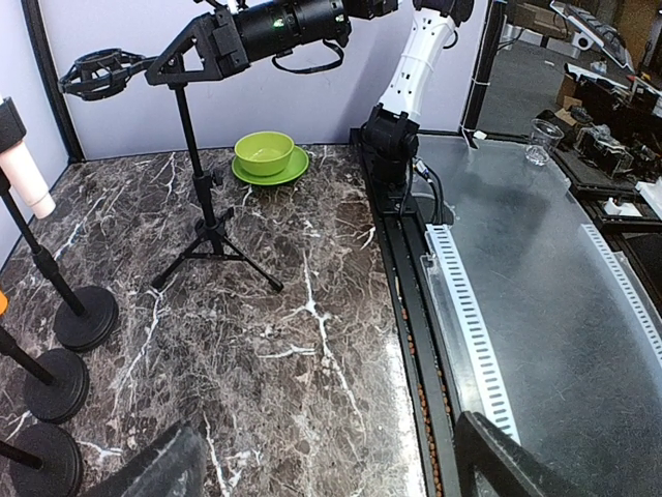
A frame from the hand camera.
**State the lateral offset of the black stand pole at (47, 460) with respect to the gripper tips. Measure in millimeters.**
Left by 328 mm

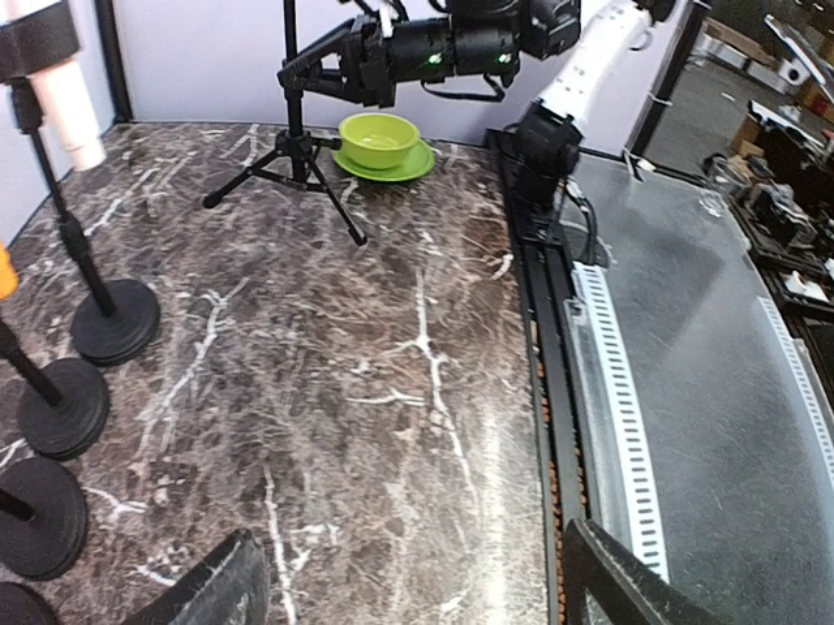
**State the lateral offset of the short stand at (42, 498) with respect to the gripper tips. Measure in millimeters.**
Left by 318 mm

